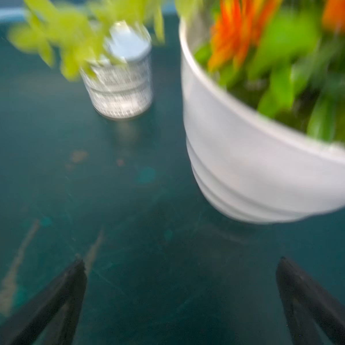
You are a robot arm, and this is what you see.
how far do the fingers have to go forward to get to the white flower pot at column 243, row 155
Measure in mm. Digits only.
9
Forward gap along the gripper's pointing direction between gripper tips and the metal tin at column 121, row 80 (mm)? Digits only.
135
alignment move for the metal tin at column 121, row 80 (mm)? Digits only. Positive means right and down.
-49, -67
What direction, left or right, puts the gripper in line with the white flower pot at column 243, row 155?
right
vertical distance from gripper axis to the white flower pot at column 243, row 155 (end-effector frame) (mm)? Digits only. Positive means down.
-53
